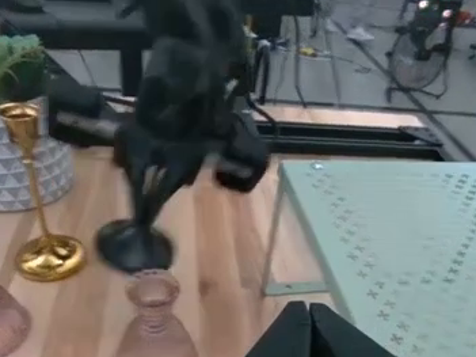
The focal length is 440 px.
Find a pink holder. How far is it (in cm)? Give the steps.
Position in the image: (156, 338)
Edge pixels: (124, 333), (189, 333)
Size in the image = 189 − 124 = 65 px
Physical size ≈ 5.1 cm
Depth = focal length × physical size / size in the image = 440 × 5.1 / 65 = 34.5 cm
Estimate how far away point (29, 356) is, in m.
0.36
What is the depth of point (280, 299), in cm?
45.0
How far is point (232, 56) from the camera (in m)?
0.37
